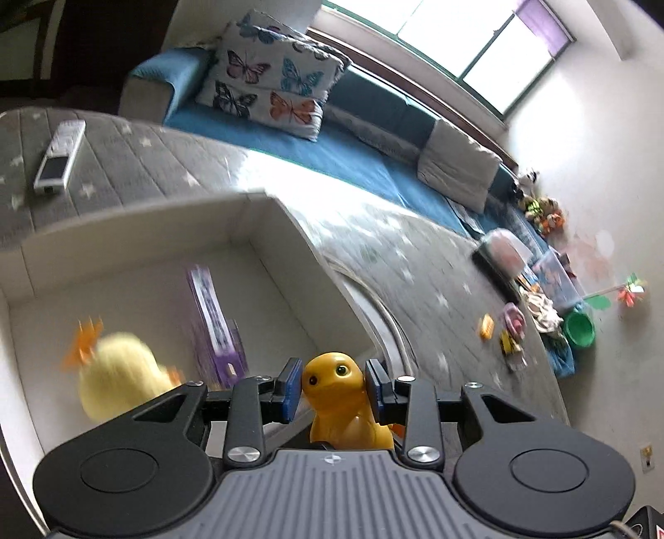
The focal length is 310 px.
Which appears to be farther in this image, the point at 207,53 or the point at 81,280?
the point at 207,53

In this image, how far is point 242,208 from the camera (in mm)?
280

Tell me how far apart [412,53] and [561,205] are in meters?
1.636

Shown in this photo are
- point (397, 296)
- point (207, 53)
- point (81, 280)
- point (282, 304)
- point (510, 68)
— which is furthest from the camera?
point (510, 68)

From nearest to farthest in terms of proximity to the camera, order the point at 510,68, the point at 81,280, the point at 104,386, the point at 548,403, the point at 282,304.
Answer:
the point at 104,386 < the point at 81,280 < the point at 282,304 < the point at 548,403 < the point at 510,68

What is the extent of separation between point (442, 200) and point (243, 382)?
189.4cm

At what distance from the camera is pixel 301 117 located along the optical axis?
1269 mm

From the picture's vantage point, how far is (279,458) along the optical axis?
6.1cm

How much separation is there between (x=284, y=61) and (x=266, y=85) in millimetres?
147

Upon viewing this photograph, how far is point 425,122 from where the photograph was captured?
1.652 m

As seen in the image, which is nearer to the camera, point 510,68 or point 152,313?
point 152,313

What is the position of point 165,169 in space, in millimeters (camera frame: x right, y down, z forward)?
(-221, -161, 338)

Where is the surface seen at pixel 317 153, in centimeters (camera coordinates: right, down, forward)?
(-7.6, -62.3, 128.5)

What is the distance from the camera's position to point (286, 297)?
31.3 cm

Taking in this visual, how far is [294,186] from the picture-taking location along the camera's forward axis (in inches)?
17.76

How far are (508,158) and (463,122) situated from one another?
57.3 centimetres

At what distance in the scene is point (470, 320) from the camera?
18.96 inches

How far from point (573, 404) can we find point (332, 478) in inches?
85.12

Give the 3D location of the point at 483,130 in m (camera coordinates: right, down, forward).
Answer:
(1.400, -1.520, 2.374)

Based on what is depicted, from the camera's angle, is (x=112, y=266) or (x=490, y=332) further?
(x=490, y=332)

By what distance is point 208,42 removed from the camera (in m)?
1.029

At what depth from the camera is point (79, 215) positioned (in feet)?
0.779

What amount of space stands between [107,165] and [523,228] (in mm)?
2385
